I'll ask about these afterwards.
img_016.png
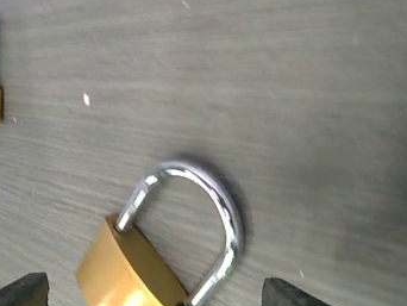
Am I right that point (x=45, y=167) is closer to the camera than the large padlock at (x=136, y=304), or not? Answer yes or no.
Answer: No.
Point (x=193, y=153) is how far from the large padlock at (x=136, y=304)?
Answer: 0.071 m.
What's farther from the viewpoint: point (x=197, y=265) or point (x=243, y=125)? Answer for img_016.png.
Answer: Point (x=197, y=265).
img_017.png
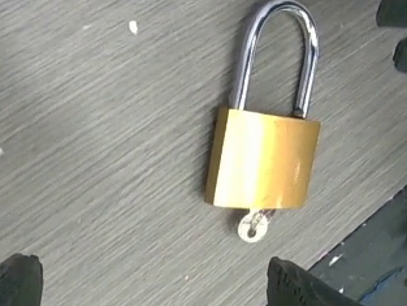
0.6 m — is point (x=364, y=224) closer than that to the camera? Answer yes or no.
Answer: Yes.
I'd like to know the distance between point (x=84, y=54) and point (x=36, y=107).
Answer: 0.031 m.
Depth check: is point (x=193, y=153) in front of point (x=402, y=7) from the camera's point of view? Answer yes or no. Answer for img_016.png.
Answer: No.
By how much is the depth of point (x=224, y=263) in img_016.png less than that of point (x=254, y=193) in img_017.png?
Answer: 0.080 m.
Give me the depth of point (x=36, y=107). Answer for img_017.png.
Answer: 0.213 m.
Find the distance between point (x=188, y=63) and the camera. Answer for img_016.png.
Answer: 0.188 m.
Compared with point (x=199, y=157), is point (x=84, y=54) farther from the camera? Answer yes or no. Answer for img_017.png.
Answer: No.
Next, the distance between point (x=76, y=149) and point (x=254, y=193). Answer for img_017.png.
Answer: 0.097 m.
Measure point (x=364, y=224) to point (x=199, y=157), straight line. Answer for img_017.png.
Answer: 0.154 m.
